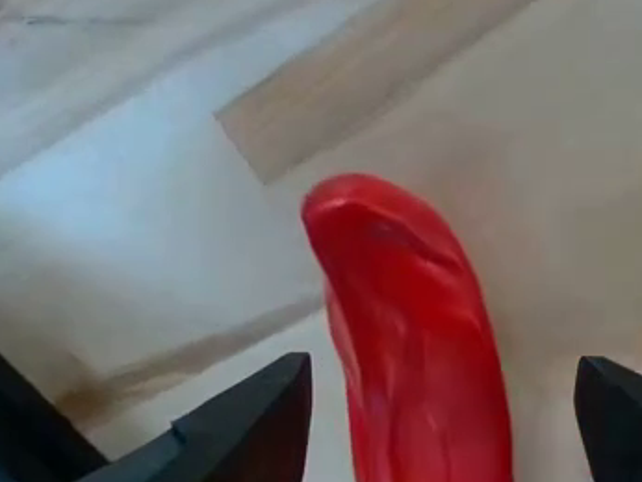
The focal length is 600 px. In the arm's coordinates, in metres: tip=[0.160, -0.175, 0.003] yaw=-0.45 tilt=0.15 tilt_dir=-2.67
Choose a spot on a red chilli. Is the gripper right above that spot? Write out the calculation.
Red chilli: pixel (414, 386)
Where the gripper would land: (456, 382)
Error right in the image ≈ -0.007 m
Error up in the image ≈ -0.001 m
Image right, in the arm's axes = (cos(yaw), sin(yaw)) = (cos(-0.45), sin(-0.45)) = (0.900, -0.435)
Image up, in the arm's axes = (-sin(yaw), cos(yaw)) = (0.435, 0.900)
Move = error right × image right + error up × image up = -0.007 × (0.900, -0.435) + (-0.001) × (0.435, 0.900) = (-0.007, 0.002) m
Goal = tip + move = (0.160, -0.175) + (-0.007, 0.002) = (0.153, -0.173) m
Distance to move = √((-0.007)² + 0.002²) = 0.007 m
Lined up (within 0.02 m)? 0.007 < 0.02, so yes
